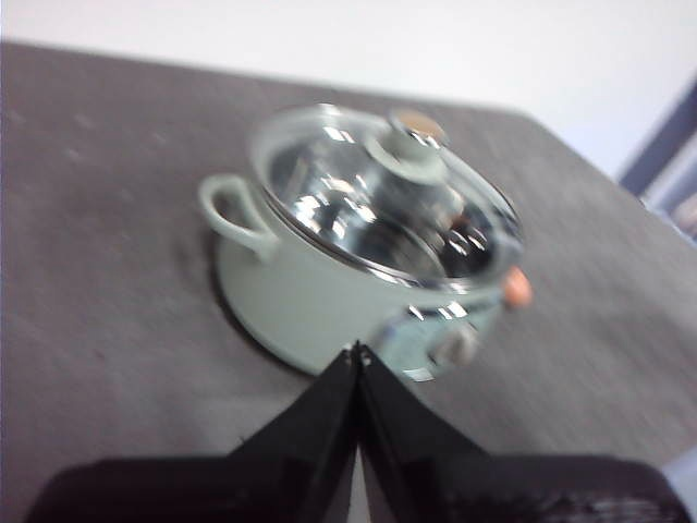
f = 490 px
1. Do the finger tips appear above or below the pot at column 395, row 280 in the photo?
below
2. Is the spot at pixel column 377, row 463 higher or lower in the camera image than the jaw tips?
lower
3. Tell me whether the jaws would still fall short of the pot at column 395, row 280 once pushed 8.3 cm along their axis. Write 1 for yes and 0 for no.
1
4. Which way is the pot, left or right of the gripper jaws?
right
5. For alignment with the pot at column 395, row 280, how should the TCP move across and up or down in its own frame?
2.6 cm right, 5.2 cm down
